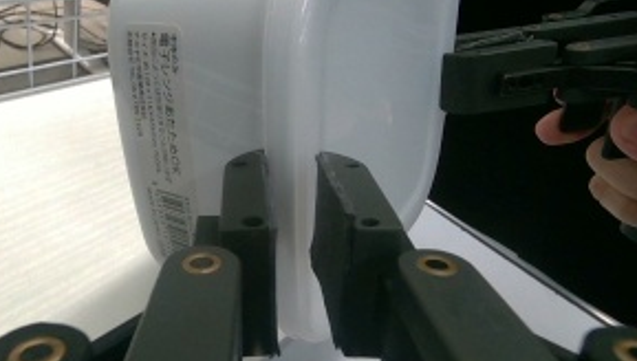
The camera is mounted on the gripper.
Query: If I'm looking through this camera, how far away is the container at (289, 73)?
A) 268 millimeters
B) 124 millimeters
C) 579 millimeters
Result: B
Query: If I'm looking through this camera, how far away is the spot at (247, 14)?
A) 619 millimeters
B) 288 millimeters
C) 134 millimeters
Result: C
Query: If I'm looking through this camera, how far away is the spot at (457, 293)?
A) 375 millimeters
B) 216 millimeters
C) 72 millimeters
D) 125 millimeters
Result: C
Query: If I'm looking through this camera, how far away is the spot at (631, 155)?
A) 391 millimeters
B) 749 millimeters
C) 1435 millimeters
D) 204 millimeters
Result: D
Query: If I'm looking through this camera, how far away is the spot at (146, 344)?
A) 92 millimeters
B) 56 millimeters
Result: B
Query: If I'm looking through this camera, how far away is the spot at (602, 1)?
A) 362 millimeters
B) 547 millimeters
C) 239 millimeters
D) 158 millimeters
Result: C
